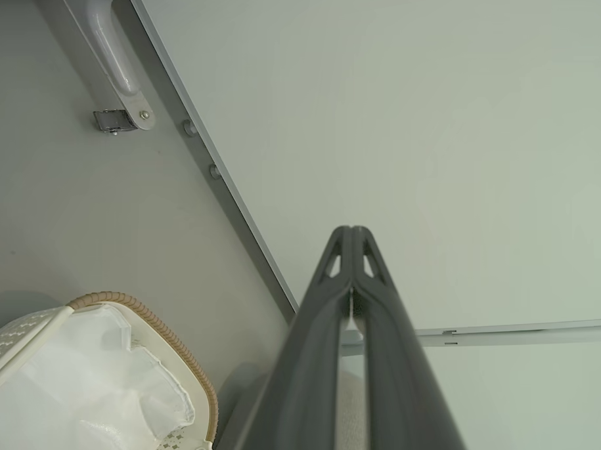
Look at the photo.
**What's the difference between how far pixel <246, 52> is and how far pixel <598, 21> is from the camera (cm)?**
~18.5 centimeters

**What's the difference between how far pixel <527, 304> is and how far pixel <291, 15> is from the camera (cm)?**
~19.5 centimeters

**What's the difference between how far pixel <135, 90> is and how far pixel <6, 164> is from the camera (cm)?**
~8.8 centimeters

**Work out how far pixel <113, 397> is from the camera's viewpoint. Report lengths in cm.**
~45.5 centimeters

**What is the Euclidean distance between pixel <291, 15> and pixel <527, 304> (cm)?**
~79.0 centimeters

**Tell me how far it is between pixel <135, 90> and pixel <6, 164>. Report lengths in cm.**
~19.9 centimeters

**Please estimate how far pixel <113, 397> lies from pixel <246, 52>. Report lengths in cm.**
~56.4 centimeters

